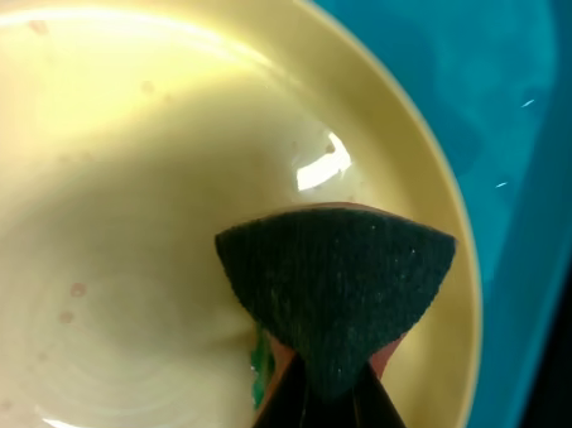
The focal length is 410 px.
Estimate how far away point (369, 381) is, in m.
0.077
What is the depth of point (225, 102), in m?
0.111
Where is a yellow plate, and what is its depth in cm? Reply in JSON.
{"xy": [139, 121], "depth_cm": 10.7}
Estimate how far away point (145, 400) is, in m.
0.112
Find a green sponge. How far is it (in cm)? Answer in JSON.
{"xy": [336, 269], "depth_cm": 8.4}
